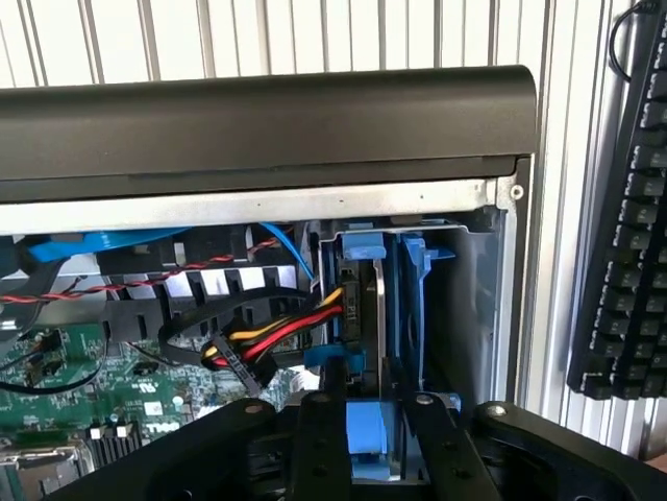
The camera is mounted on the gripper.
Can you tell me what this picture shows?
A black gripper reaches into an open computer case with blue drive brackets, coloured cables and a green circuit board, on a pale ridged surface with a keyboard to the right.

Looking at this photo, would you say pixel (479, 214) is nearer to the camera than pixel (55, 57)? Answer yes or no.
yes

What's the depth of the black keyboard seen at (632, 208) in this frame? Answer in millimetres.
291 millimetres

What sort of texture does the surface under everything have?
It has straight parallel ridges or grooves.

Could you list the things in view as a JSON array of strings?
["open computer case", "green circuit board", "blue drive brackets", "coloured power cables", "blue flat cable", "black keyboard", "black gripper", "pale ridged surface"]

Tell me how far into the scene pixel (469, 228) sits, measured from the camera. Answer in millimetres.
161 millimetres

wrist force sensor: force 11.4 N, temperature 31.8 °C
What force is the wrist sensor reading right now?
The wrist sensor reads a force of 11.4 N.

